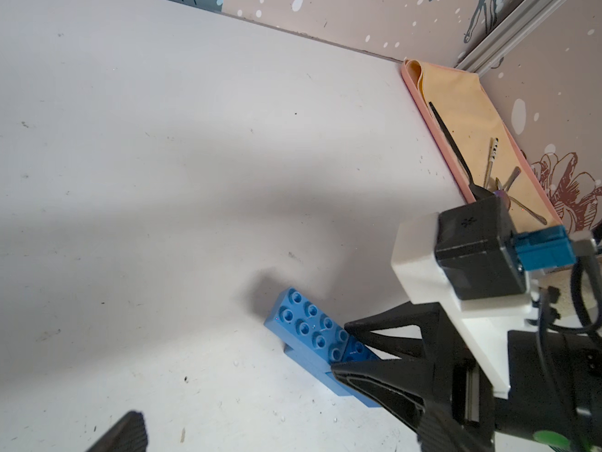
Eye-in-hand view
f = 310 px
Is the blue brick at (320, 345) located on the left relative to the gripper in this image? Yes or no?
no
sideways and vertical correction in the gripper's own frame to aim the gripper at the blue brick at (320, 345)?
right 3.0 cm, down 8.0 cm
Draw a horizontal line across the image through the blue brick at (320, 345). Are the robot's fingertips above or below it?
below
